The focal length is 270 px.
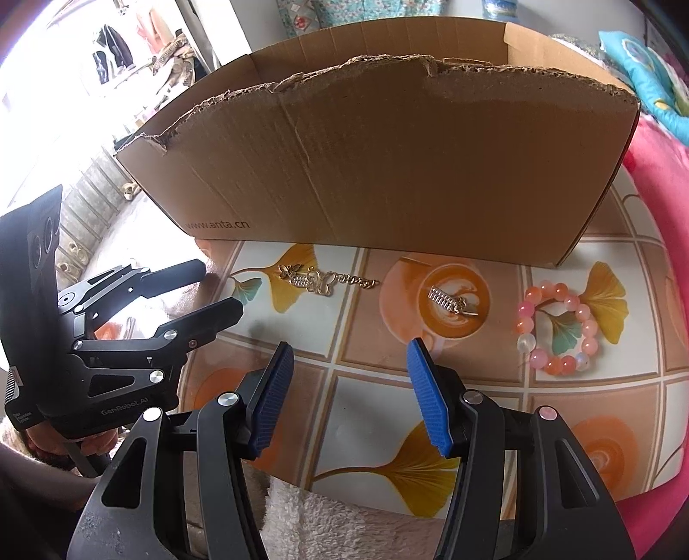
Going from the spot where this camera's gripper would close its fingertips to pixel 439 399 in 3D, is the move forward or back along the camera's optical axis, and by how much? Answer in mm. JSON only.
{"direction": "back", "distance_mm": 53}

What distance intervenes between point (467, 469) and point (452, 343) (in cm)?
7.8

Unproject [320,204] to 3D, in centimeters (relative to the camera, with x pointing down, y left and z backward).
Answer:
(-4.2, 1.7, -13.5)

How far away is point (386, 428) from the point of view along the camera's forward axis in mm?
109

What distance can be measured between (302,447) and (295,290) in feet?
0.299

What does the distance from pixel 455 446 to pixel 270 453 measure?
98 mm

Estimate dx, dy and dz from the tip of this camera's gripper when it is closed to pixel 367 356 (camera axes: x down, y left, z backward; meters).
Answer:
(0.000, -0.007, 0.000)

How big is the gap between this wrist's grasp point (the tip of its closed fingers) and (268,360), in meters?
0.050

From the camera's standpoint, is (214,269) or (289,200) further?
(214,269)

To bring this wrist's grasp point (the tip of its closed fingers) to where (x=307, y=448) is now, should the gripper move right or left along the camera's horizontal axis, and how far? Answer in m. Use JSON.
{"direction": "left", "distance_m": 0.023}

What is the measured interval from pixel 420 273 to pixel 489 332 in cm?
5.1

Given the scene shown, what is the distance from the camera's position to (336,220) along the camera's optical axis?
144 millimetres

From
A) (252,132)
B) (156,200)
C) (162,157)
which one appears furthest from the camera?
(156,200)

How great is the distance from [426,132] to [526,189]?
4.9 cm

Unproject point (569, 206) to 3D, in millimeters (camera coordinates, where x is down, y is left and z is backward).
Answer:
(-34, -96, -84)

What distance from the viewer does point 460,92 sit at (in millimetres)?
63

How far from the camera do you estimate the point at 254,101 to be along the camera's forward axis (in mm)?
81

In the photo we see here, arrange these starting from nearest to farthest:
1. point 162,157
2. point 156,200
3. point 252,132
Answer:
point 252,132
point 162,157
point 156,200

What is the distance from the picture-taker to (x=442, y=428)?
69mm

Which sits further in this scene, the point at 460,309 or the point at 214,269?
the point at 214,269

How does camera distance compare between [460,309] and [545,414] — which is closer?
[545,414]

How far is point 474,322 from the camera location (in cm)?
12.5

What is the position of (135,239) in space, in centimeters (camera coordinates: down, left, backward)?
(-5.8, 28.9, -26.1)

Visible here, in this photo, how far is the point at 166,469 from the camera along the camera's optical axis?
0.045 meters

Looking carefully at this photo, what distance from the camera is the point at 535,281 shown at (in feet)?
0.414

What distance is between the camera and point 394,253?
0.514ft
